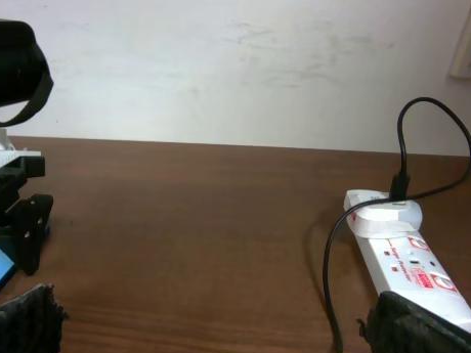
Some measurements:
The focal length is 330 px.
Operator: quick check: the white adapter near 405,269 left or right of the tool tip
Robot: right
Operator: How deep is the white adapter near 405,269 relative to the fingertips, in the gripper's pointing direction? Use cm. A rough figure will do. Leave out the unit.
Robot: 18
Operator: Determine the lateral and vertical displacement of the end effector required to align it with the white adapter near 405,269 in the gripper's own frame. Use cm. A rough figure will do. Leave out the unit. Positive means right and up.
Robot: [17, -13]
